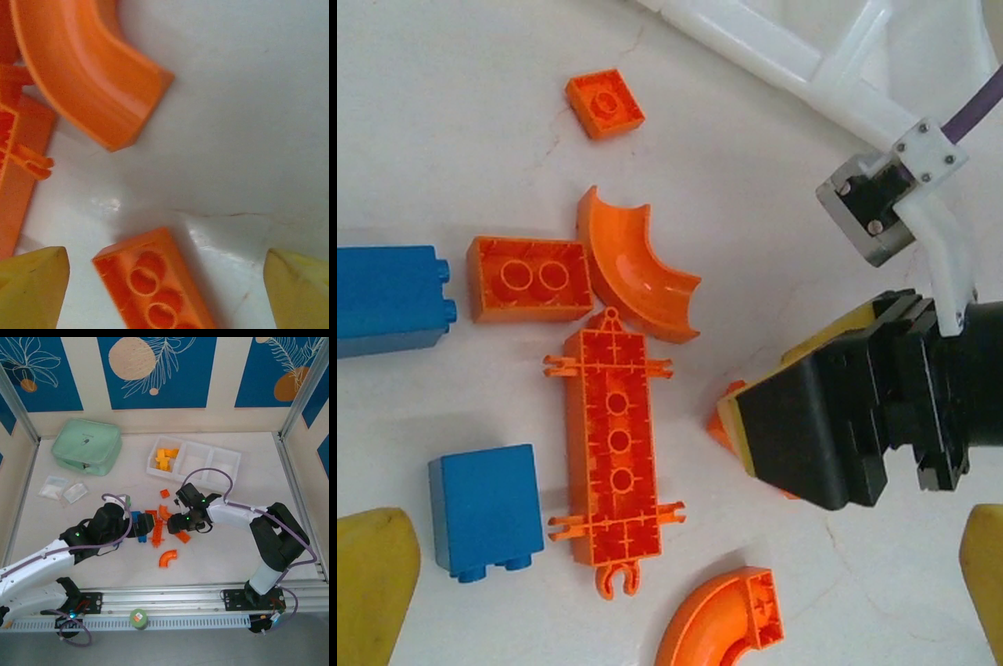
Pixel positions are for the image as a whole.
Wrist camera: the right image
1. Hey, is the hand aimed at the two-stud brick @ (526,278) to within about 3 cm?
no
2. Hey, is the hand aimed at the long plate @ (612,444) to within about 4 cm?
no
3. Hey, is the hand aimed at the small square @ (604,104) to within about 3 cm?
no
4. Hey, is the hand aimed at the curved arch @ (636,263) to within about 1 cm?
no
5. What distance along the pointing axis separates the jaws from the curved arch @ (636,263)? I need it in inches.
7.3 in ahead.
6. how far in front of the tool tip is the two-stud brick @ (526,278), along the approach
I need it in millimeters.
149 mm forward.
